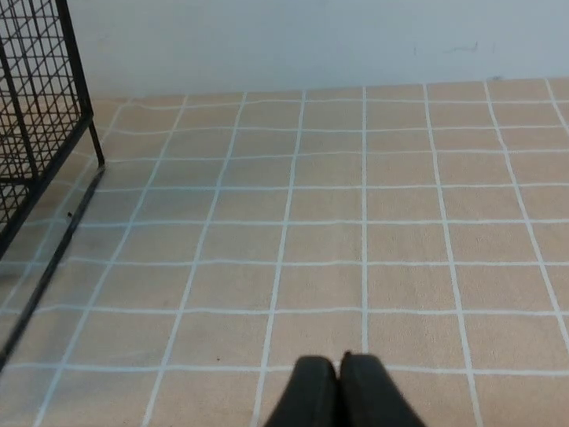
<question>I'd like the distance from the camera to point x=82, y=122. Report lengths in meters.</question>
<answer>That's 0.502 m.</answer>
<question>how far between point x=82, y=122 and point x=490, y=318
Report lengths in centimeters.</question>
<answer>Around 30.5 cm.</answer>
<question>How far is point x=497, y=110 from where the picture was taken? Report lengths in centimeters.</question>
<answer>Roughly 55.6 cm from the viewpoint.</answer>
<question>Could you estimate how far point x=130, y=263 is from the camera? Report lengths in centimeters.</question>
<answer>It's about 43.3 cm away.</answer>
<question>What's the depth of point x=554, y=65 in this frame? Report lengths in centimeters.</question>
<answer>Somewhere near 58.6 cm.</answer>
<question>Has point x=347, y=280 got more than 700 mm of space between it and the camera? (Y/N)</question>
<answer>N.</answer>
